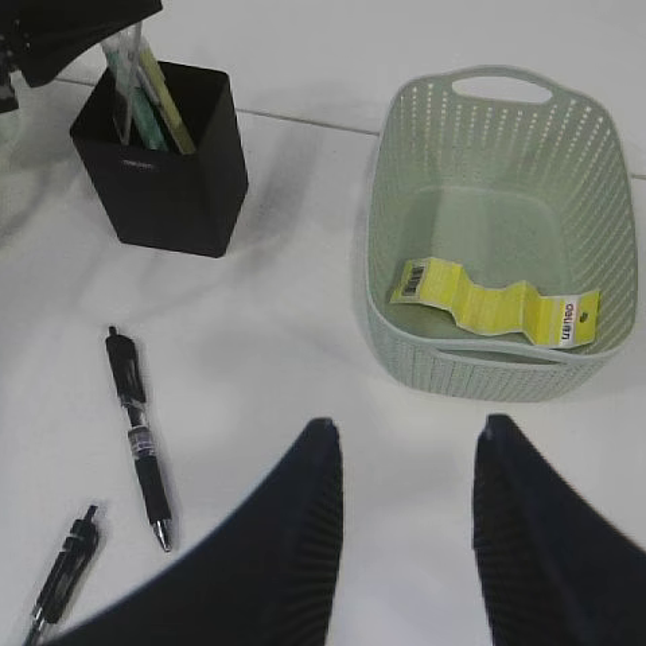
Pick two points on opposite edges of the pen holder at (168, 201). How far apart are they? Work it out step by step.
Actual span: about 9.6 cm
Edge pixels: (91, 177), (241, 148)
Span in pixels = sqrt((241 - 91)^2 + (177 - 148)^2) = 153 px
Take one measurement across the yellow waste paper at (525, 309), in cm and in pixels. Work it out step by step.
Actual span: about 13.0 cm
Edge pixels: (399, 284), (596, 324)
Span in pixels = sqrt((596 - 399)^2 + (324 - 284)^2) = 201 px
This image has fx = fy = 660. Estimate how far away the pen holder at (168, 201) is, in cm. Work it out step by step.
Distance from the camera = focal length * actual span / span in pixels = 660 * 9.6 / 153 = 41.4 cm
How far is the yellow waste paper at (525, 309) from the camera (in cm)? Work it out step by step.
Distance from the camera = focal length * actual span / span in pixels = 660 * 13.0 / 201 = 42.7 cm
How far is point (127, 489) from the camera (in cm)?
37.4
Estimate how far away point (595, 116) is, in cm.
44.6
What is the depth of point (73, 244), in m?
0.46
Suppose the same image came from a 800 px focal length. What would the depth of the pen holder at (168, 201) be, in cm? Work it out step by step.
Distance from the camera = focal length * actual span / span in pixels = 800 * 9.6 / 153 = 50.2 cm
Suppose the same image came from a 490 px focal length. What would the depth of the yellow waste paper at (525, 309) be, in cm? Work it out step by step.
Distance from the camera = focal length * actual span / span in pixels = 490 * 13.0 / 201 = 31.7 cm
